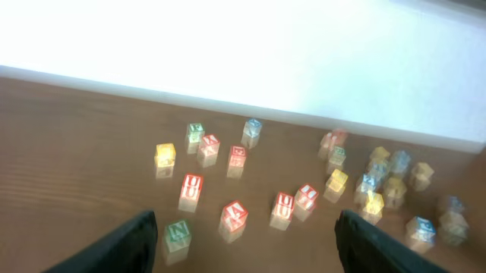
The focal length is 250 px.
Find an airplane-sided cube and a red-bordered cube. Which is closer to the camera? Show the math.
Airplane-sided cube: at (281, 218), depth ≈ 42.8 cm
Red-bordered cube: at (235, 212), depth ≈ 38.0 cm
Depths: 38.0 < 42.8
Answer: red-bordered cube
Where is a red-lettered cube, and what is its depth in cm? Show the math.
Position in the image: (193, 180)
Edges: (186, 211), (194, 175)
Apparent span = sqrt((194 - 186)^2 + (211 - 175)^2) = 37 px
Real span ≈ 5.8 cm
Depth = focal length * real span / apparent span = 250 * 5.8 / 37 = 39.2 cm
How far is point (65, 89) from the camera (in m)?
0.559
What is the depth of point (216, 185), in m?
0.451
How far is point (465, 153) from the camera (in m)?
0.789
